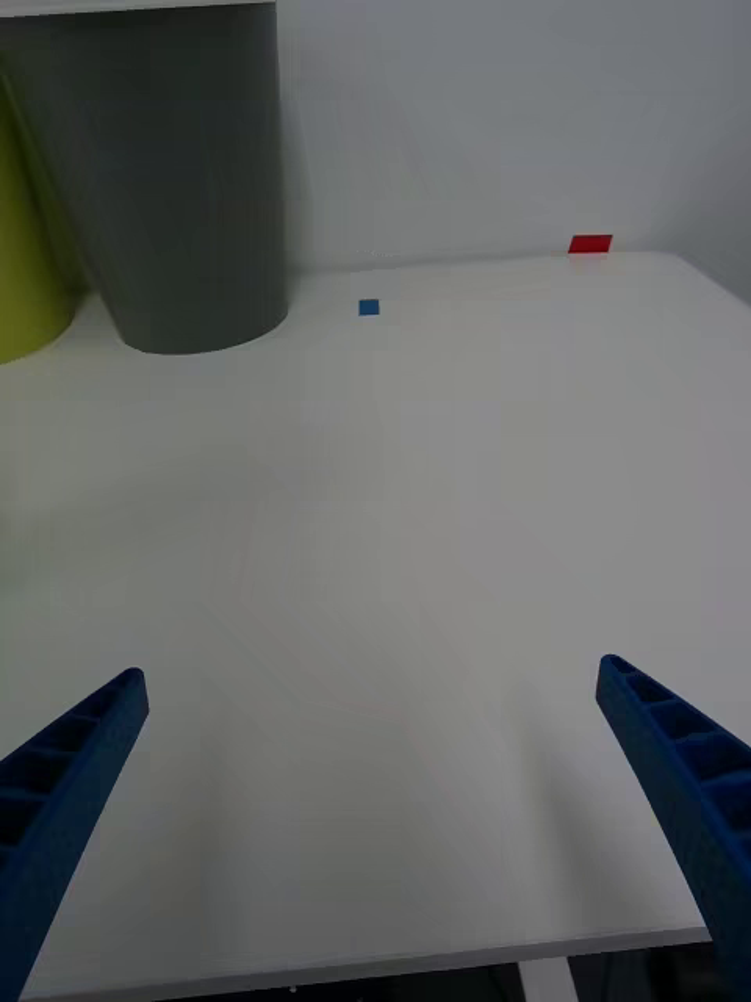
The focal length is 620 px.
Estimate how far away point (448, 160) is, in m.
0.596
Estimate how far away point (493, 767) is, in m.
0.224
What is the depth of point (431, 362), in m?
0.480
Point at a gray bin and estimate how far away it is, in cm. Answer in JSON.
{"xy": [179, 174], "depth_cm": 42.0}
